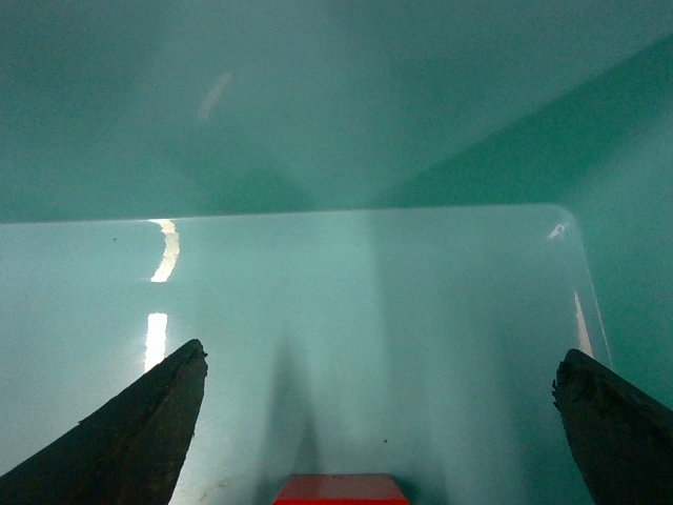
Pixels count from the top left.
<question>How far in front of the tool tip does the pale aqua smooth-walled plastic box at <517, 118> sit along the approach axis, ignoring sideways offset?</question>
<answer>46 millimeters</answer>
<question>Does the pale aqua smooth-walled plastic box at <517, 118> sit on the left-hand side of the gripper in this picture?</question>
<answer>No</answer>
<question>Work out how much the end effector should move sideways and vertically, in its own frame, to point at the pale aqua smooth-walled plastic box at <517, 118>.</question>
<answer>39 millimeters to the right, 47 millimeters up</answer>
